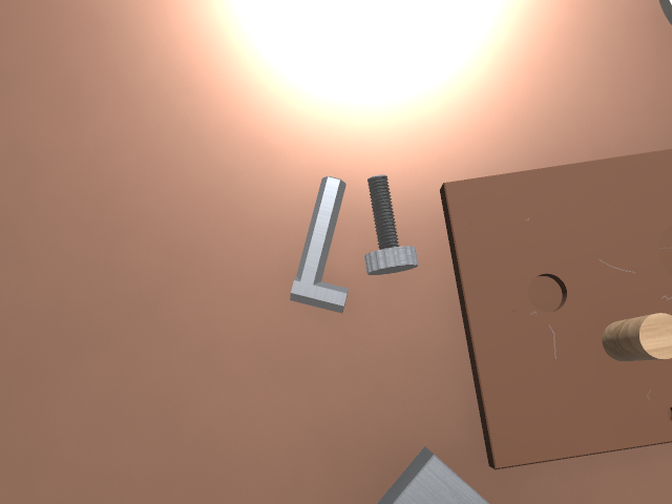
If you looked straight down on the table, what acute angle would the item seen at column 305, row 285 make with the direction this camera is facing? Around 18°
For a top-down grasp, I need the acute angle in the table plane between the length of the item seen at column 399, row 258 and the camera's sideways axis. Around 81°
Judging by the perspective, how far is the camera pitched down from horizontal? Around 80°
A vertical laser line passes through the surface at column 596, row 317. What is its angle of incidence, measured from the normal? Around 0°
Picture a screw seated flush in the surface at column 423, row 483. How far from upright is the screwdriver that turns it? Around 0°
